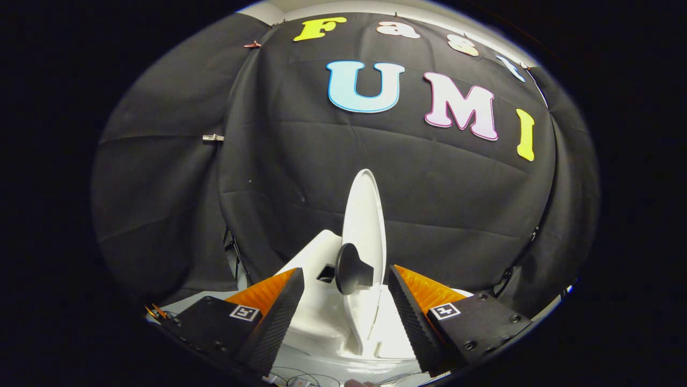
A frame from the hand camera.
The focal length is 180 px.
Now find how far point x=221, y=214 is from the white toilet @ x=317, y=317. Around 0.846 metres.
Is the camera closer to the black cloth wall @ x=268, y=177 than to the white toilet @ x=317, y=317? Write 1 for yes and 0 for no. 0
How far is point x=221, y=214 from where the picture was taken? Its depth is about 0.770 metres.
Work out which of point x=243, y=246 and point x=408, y=192 is closer to the camera. Point x=408, y=192 is nearer.
please estimate depth for point x=249, y=83 0.589 metres.
How far does the camera sit from point x=302, y=112? It's 0.644 metres away.
Estimate how far from the lens point x=474, y=216 is. Its depth is about 0.655 metres.
